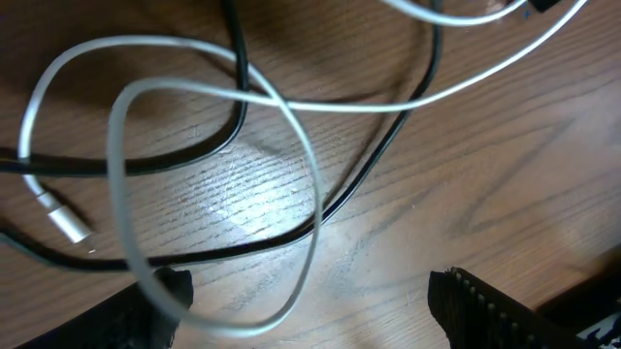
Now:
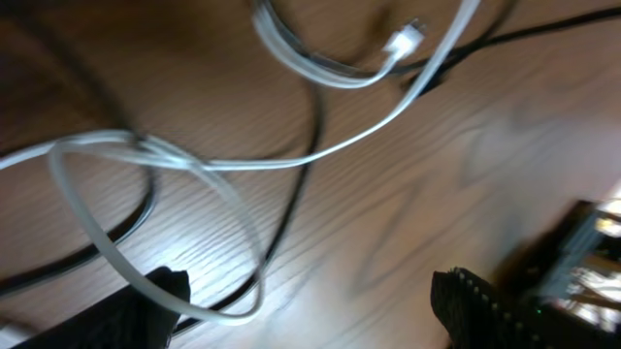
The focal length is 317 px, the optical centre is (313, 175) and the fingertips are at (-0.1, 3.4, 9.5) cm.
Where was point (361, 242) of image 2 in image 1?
[477, 180]
